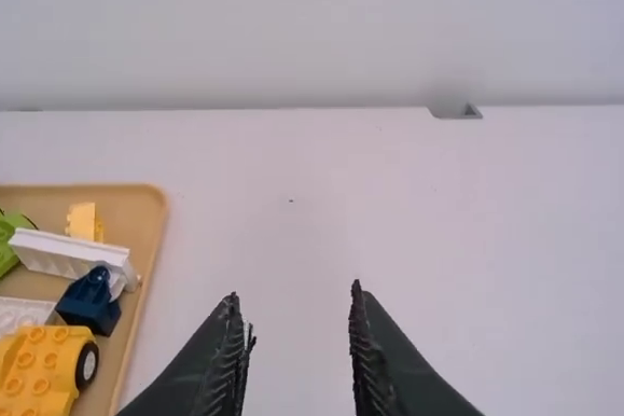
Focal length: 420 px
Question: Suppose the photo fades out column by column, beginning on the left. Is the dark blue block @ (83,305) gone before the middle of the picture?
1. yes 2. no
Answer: 1.

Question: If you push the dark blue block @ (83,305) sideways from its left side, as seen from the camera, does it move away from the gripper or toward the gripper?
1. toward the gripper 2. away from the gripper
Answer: 1.

